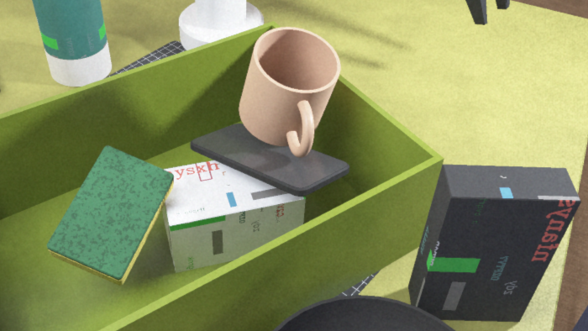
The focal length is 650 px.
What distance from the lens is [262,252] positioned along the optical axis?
48.0 cm

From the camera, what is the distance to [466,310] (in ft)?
1.894

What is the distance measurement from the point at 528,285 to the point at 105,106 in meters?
0.421

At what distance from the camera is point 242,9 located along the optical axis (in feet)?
2.771

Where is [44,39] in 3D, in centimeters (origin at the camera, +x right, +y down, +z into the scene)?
(-29.9, -15.0, 77.1)

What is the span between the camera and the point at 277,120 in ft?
1.925

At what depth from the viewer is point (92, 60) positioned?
2.589ft

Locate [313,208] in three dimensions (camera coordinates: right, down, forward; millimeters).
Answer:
(20, 45, 672)

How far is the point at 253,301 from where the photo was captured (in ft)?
1.684

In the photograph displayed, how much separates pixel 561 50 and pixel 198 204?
0.601 m

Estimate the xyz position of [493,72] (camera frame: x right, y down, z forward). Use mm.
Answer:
(265, -123, 869)

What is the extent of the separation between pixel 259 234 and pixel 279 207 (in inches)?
1.48

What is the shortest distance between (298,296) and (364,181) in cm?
16.5

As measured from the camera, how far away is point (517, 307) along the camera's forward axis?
22.59 inches

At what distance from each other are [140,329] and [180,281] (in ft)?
0.508

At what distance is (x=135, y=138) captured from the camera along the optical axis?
0.683m

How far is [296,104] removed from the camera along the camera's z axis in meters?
0.567
